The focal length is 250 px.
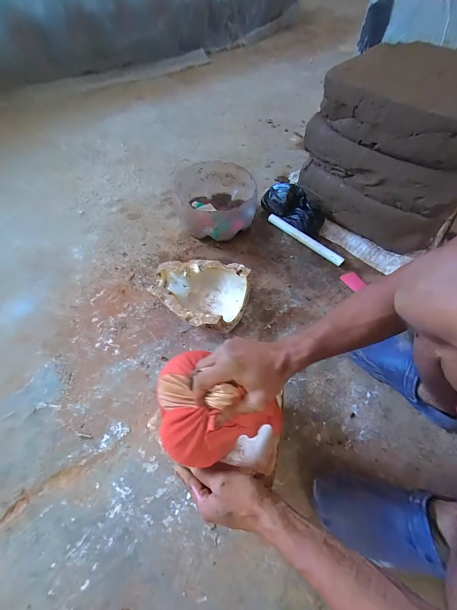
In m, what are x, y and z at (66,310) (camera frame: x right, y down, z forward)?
(-0.415, 0.013, 0.636)

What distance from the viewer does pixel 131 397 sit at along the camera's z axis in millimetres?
533

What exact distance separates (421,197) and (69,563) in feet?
3.255

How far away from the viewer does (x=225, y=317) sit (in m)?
0.614

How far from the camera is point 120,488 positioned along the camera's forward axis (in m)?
0.453

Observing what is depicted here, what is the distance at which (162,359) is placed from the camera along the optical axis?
577 mm

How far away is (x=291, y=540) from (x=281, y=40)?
2666 mm

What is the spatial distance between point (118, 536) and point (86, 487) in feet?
0.330

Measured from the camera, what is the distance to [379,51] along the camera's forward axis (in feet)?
2.079

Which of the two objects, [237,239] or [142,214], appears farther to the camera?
[142,214]

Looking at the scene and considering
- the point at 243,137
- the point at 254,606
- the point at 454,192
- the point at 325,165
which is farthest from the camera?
the point at 243,137

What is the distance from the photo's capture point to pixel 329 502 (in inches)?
15.80

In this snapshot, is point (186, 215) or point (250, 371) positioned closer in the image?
point (250, 371)

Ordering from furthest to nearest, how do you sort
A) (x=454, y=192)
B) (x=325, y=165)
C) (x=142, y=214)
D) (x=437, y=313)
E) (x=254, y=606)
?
(x=142, y=214)
(x=325, y=165)
(x=454, y=192)
(x=254, y=606)
(x=437, y=313)

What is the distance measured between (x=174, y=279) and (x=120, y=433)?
35.9 cm

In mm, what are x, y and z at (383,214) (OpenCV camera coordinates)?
(407, -236, 651)

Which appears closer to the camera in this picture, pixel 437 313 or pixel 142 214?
pixel 437 313

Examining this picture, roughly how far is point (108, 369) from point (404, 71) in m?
1.147

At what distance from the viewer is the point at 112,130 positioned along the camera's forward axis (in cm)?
113.5

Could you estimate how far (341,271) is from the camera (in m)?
0.697

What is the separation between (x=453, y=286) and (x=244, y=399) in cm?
24.4

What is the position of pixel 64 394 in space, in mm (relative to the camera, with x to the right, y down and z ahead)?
(-352, 191, 531)

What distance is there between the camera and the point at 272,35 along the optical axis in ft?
5.736
